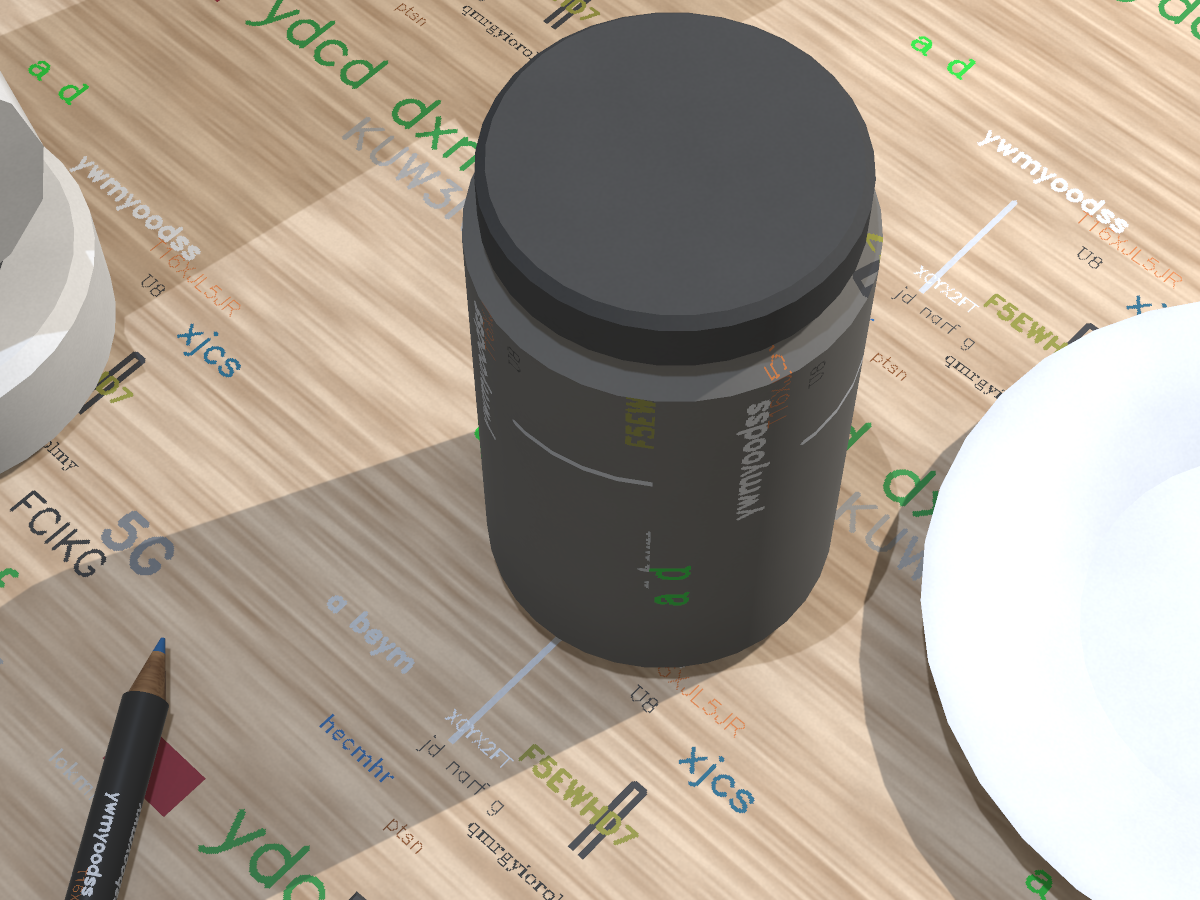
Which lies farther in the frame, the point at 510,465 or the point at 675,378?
the point at 510,465

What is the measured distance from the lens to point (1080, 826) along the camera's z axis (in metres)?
0.48

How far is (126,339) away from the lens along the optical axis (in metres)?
0.56

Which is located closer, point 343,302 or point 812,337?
point 812,337

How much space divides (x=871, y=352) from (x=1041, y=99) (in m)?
0.09

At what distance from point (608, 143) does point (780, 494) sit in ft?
0.27

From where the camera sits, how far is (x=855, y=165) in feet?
1.37

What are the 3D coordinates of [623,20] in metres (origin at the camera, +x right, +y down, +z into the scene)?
(0.004, -0.081, 0.435)

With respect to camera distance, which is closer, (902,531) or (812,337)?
(812,337)

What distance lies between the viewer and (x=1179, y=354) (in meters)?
0.54

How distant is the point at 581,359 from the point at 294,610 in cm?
13.7

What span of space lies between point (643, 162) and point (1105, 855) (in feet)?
0.58

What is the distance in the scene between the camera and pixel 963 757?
50.5 cm

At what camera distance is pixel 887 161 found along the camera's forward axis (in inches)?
23.21

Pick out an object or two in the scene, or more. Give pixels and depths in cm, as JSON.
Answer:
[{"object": "jar", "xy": [668, 330], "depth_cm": 40.1}]

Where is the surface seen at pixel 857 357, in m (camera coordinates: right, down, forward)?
(0.049, -0.018, 0.444)

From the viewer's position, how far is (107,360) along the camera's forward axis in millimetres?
553

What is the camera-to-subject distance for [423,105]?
0.60 meters
